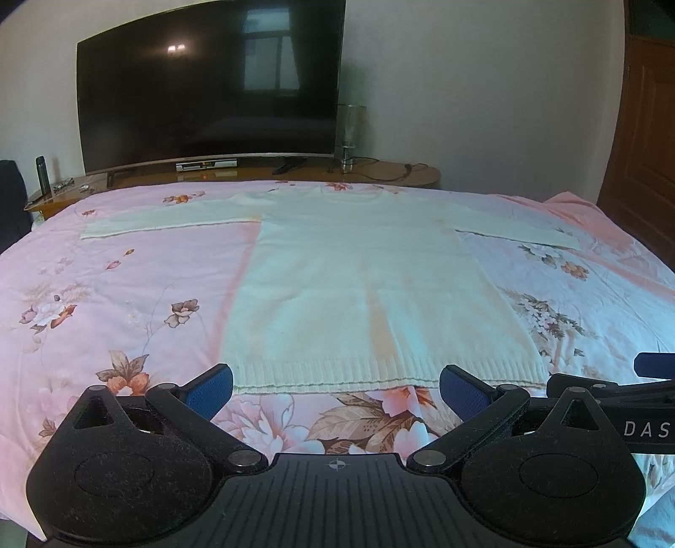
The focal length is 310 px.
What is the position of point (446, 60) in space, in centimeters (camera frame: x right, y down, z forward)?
(50.8, -108.1, 112.8)

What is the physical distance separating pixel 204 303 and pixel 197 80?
108.6 cm

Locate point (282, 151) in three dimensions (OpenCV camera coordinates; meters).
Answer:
(-0.217, -0.552, 1.151)

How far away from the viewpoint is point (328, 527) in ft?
0.139

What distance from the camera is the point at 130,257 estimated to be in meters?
0.439

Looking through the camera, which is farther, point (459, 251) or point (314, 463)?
point (459, 251)

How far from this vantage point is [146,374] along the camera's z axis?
0.265 metres

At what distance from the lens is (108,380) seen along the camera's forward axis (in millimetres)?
247

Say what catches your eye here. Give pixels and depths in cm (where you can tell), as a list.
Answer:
- brown door (645, 127)
- glass lamp (350, 134)
- low wooden stand (379, 172): 123.0 cm
- sweater (357, 286): 41.1 cm
- large dark TV (211, 87): 96.9 cm

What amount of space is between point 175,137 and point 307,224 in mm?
944

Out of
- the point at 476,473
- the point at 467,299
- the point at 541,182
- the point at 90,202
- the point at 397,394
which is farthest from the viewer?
the point at 541,182

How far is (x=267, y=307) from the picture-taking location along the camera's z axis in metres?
0.365

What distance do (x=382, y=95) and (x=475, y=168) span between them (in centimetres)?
60.6

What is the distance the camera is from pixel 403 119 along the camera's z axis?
4.285 ft

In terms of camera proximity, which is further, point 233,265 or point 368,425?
point 233,265

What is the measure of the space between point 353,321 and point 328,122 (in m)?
1.003

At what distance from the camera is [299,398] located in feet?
0.874

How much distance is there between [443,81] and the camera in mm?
1193
